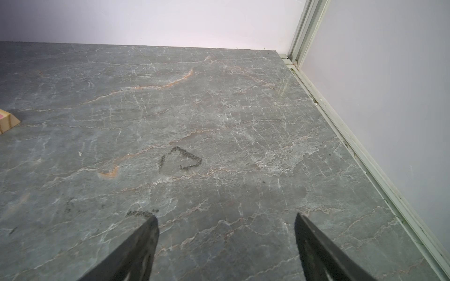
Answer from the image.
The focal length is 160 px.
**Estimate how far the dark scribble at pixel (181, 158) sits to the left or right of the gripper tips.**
left: 5.6 cm

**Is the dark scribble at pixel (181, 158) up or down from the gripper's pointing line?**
down

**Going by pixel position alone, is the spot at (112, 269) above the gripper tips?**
no

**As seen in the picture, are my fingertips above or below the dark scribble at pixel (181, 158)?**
below

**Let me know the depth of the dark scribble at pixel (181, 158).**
19.4 cm

